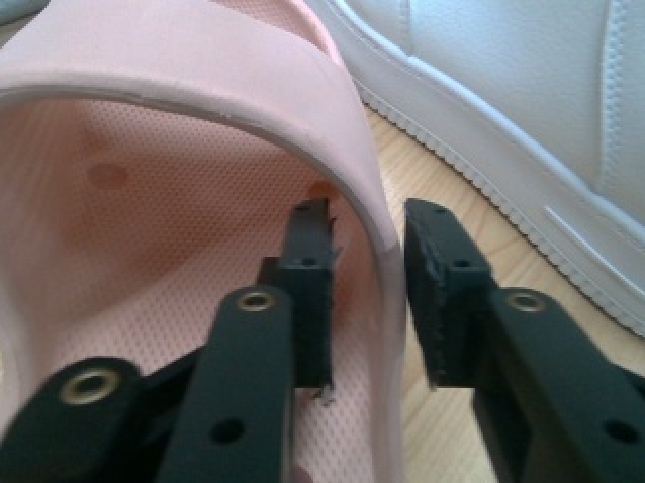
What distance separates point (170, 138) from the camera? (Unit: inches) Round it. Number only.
5

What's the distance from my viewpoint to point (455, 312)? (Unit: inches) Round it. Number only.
3

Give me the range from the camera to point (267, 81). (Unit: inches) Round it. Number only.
3

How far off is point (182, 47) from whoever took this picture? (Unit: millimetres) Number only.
73

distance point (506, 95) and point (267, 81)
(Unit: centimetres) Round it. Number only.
10

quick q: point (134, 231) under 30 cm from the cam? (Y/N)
Y

